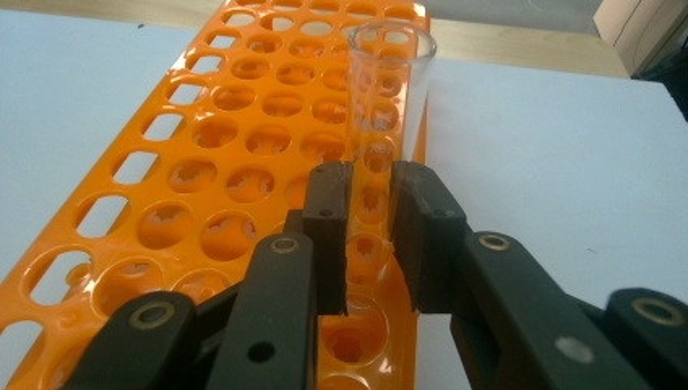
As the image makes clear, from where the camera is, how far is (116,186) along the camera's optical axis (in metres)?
0.13

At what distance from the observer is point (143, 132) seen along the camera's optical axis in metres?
0.15

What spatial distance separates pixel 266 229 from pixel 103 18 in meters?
0.33

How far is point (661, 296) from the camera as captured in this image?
6.0 centimetres

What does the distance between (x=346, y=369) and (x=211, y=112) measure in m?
0.12

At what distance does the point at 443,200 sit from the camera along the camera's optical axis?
8.1cm

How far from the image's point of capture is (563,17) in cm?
163.5

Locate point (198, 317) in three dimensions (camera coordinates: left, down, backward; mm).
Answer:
(26, 22, -64)

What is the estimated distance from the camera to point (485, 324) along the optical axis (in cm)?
7.0

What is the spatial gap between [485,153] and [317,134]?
115 millimetres

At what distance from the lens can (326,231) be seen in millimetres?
76

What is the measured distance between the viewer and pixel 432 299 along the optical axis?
0.08 m

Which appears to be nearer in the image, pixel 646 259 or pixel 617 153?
pixel 646 259

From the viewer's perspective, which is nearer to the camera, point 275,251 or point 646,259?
point 275,251

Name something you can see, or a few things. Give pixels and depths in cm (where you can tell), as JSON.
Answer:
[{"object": "clear glass tube", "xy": [388, 90]}, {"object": "orange rack", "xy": [202, 163], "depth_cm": 13.5}]

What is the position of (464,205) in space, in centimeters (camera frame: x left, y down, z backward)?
(-6.4, 0.6, -18.5)

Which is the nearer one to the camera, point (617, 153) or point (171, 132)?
point (171, 132)

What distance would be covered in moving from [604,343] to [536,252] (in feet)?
0.44
